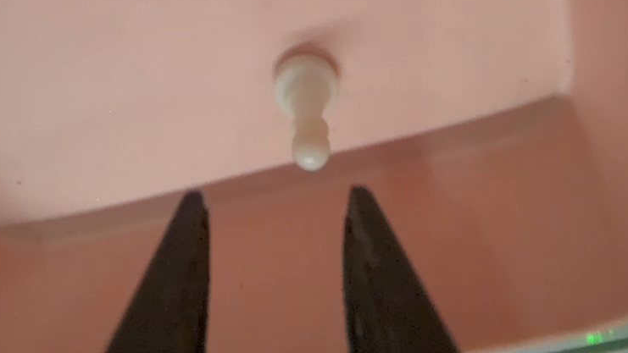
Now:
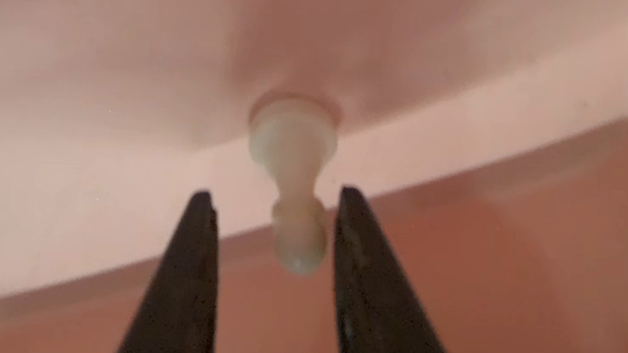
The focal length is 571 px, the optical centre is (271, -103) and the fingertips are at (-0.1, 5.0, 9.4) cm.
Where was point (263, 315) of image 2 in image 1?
[271, 233]
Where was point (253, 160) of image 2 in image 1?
[276, 99]
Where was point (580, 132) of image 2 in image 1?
[523, 103]
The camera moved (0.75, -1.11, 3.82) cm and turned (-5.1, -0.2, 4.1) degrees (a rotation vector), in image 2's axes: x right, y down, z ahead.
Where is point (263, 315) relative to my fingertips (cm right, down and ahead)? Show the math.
Match in image 1: (271, 233)
Lens distortion: small
Without the rotation = (271, 233) rotated by (5.1, 0.2, -4.1) degrees = (294, 167)
Disparity in y = 167 − 315 = -148 px
Pixels from centre = 167 − (-103) = 270 px
Depth = (focal length × move down − pixels from centre × move ahead) ÷ disparity = (571 × (-1.11) − 270 × 3.82) ÷ (-148) = (-633.81 − 1031.4) ÷ (-148) = -1665.21 ÷ (-148) = 11.3 cm
Right of the camera ≈ -0.2 cm
Down from the camera ≈ 7.8 cm
From the fingertips = (right, down, depth) − fingertips = (-0.2, 7.8, 11.3) − (-0.1, 5.0, 9.4) = (-0.1, 2.8, 1.9) cm
Between the fingers? no
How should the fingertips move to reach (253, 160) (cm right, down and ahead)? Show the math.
Match in image 1: (276, 99)
Lens distortion: small
Without the rotation = (276, 99) rotated by (5.1, 0.2, -4.1) degrees = (290, 43)
Disparity in y = 43 − 160 = -117 px
Pixels from centre = 43 − (-103) = 146 px
Depth = (focal length × move down − pixels from centre × move ahead) ÷ disparity = (571 × (-1.11) − 146 × 3.82) ÷ (-117) = (-633.81 − 557.72) ÷ (-117) = -1191.53 ÷ (-117) = 10.2 cm
Right of the camera ≈ -0.3 cm
Down from the camera ≈ 4.4 cm
From the fingertips = (right, down, depth) − fingertips = (-0.3, 4.4, 10.2) − (-0.1, 5.0, 9.4) = (-0.2, -0.6, 0.8) cm
Between the fingers? maybe
